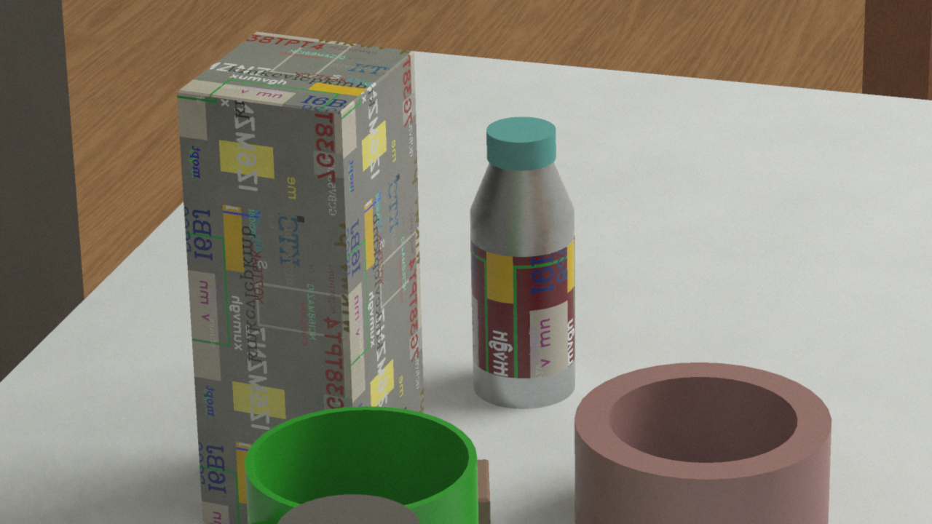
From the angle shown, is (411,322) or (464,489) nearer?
(464,489)

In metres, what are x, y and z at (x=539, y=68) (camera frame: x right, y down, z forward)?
(0.042, -0.109, 1.764)

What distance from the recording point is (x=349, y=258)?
3.986 feet

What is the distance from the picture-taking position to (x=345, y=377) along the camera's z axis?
123.5cm

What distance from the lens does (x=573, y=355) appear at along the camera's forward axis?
1386mm

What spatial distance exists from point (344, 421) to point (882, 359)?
321 mm

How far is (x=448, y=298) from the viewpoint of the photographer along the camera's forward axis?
1.487 m

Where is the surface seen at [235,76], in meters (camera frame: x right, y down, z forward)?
(-0.090, -0.073, 1.225)

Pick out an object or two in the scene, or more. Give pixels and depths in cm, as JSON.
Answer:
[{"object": "box", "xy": [298, 243], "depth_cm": 121.9}]

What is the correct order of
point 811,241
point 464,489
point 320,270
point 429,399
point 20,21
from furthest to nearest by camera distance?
1. point 20,21
2. point 811,241
3. point 429,399
4. point 320,270
5. point 464,489

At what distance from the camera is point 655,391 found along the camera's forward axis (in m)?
1.296

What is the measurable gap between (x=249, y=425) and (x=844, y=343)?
0.313 meters

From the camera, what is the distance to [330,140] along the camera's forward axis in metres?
1.195

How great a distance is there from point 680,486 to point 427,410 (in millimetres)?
191

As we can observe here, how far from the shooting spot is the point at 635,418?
1294mm

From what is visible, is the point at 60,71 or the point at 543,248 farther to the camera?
the point at 60,71

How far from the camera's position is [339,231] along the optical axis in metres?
1.209

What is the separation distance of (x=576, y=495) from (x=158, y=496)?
178 millimetres
